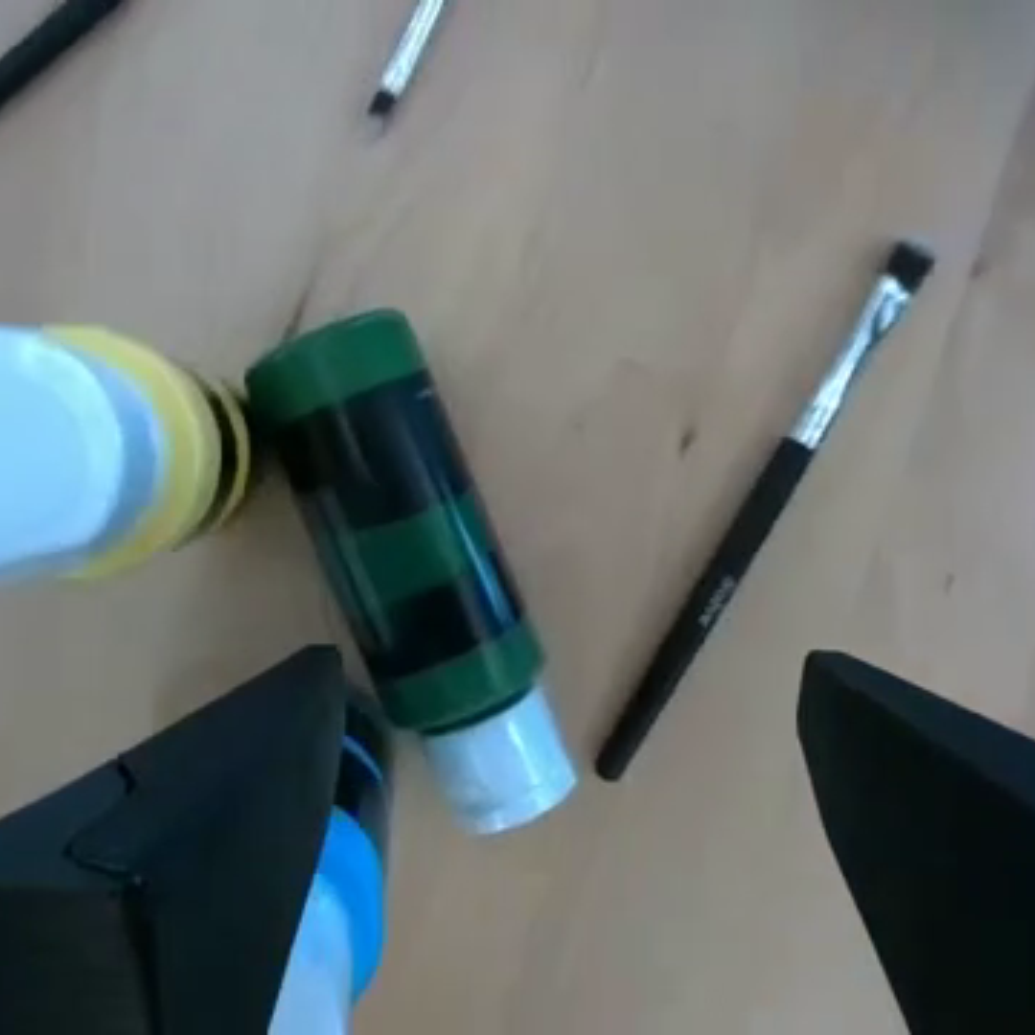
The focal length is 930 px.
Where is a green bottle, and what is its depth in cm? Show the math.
Position in the image: (409, 547)
Opposite edges: (317, 331), (524, 821)
Span in pixels = sqrt((524 - 317)^2 + (821 - 331)^2) = 532 px
Actual span ≈ 9.9 cm
Depth = focal length * actual span / span in pixels = 930 * 9.9 / 532 = 17.3 cm
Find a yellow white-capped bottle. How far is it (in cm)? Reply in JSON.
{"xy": [30, 464], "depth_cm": 9.6}
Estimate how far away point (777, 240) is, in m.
0.201
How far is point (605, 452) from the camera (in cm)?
20.1
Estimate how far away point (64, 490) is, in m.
0.097
